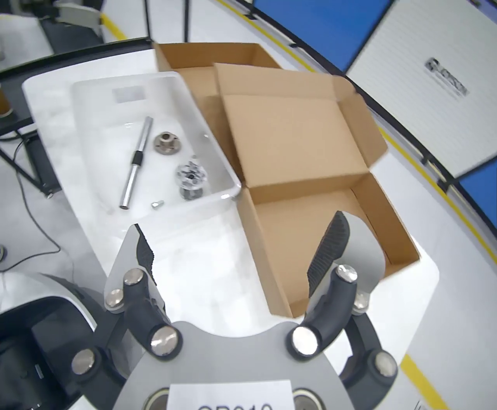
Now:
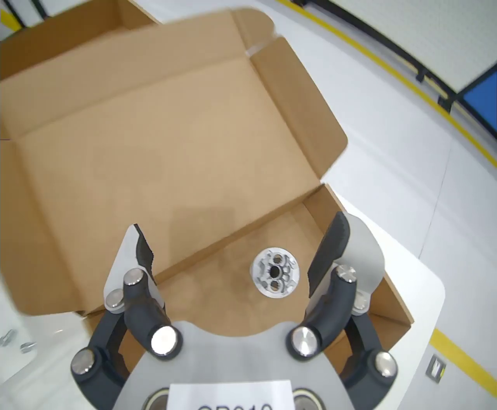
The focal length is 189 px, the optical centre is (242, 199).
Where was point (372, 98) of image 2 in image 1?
[384, 166]
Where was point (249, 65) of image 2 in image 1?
[336, 105]
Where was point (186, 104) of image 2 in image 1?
[305, 112]
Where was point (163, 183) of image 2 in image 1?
[293, 141]
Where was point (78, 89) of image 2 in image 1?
[259, 86]
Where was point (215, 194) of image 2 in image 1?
[317, 155]
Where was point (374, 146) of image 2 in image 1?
hidden
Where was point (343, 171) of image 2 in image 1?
hidden
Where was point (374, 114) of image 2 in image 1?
[384, 178]
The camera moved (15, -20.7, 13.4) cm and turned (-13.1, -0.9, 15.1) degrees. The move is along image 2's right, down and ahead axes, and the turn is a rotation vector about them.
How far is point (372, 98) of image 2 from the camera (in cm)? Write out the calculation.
In image 1: (384, 166)
Lens distortion: too large to triangulate
Depth by eye ≈ 116.4 cm
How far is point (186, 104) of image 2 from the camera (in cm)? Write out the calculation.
In image 1: (305, 112)
Lens distortion: small
Corrected for the turn = (305, 112) rotated by (13.1, 0.9, -15.1) degrees = (283, 35)
Parallax in x = 283 − 186 = 97 px
Pixels from centre = 283 − 242 = 41 px
Depth = (focal length × move right − pixels from centre × move ahead) / parallax = (189 × 15 − 41 × 13.4) / 97 = (2835 − 549.4) / 97 = 2285.6 / 97 = 23.6 cm
